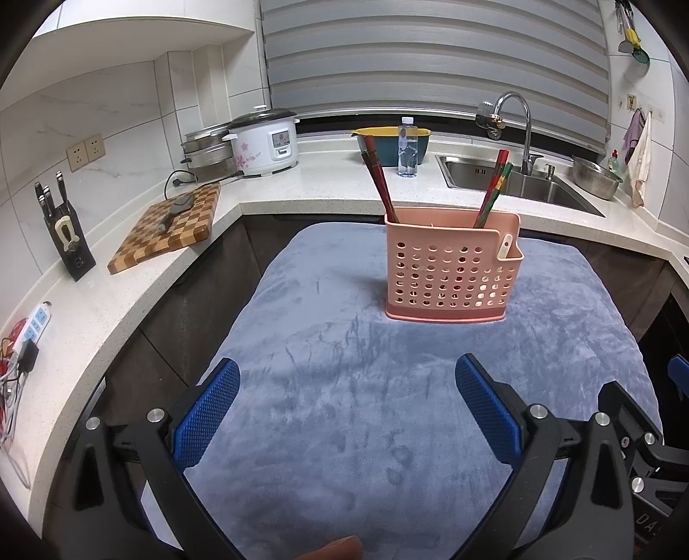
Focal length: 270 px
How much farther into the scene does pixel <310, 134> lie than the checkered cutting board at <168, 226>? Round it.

It's 58 centimeters farther away.

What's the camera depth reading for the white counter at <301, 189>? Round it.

I'd say 69 centimeters.

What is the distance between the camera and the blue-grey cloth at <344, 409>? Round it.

27 centimeters, roughly.

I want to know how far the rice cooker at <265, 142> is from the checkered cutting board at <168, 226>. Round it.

approx 43 centimeters

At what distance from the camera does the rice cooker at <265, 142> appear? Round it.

The rice cooker at <265, 142> sits about 76 centimeters away.

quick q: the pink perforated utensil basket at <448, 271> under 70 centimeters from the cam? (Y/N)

Y

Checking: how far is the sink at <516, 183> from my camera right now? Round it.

I'd estimate 87 centimeters.

